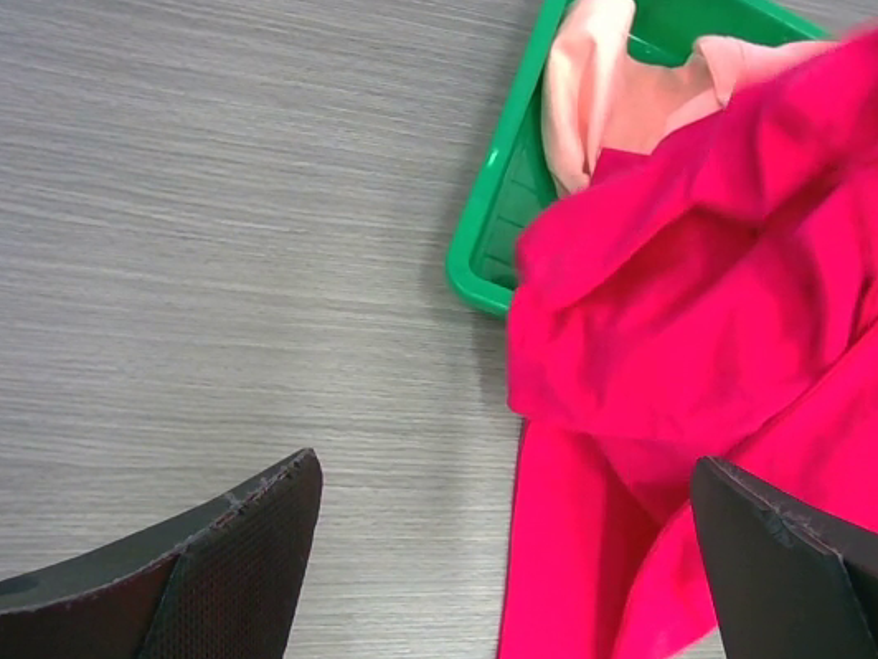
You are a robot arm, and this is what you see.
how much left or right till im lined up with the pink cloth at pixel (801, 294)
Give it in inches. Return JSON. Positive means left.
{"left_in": -4.3}
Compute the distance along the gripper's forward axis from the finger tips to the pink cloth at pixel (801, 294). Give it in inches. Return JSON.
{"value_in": 4.0}
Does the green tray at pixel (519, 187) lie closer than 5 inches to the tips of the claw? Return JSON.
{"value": false}
